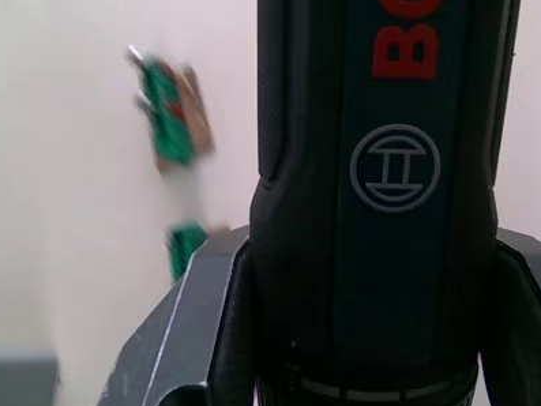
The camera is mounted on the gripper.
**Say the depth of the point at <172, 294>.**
0.072 m

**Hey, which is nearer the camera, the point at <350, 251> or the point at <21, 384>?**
the point at <350, 251>

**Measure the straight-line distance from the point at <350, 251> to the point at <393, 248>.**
0.005 m

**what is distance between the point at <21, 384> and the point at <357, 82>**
0.210 m

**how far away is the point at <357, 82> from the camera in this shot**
0.062 m

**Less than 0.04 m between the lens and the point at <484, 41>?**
no

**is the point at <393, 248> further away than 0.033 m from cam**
yes

